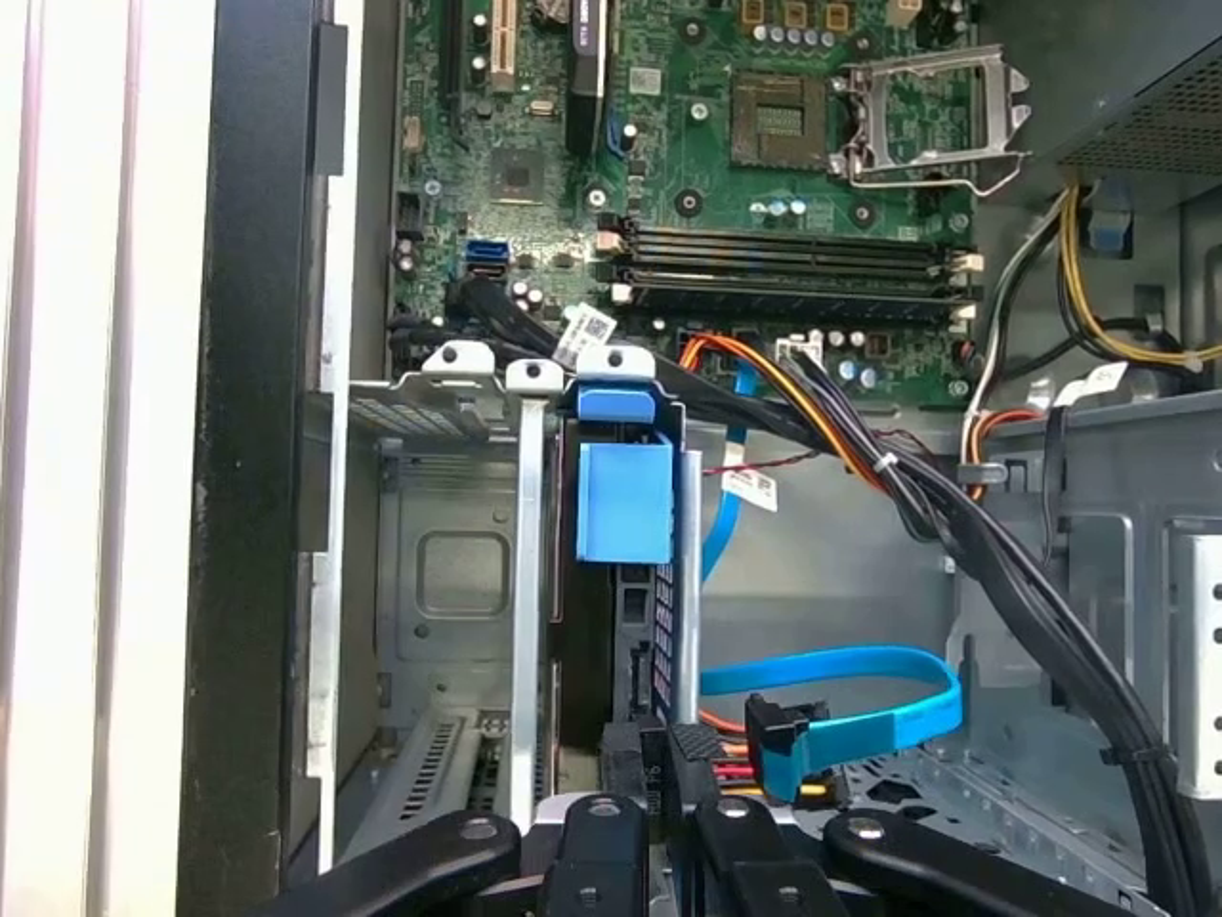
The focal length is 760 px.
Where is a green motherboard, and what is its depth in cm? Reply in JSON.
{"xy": [726, 153], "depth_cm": 31.7}
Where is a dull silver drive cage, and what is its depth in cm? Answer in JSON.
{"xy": [529, 574], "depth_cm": 16.7}
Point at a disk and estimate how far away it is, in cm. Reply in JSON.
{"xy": [623, 631], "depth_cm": 17.1}
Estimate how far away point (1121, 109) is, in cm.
25.8
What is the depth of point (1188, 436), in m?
0.21
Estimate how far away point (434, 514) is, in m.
0.32
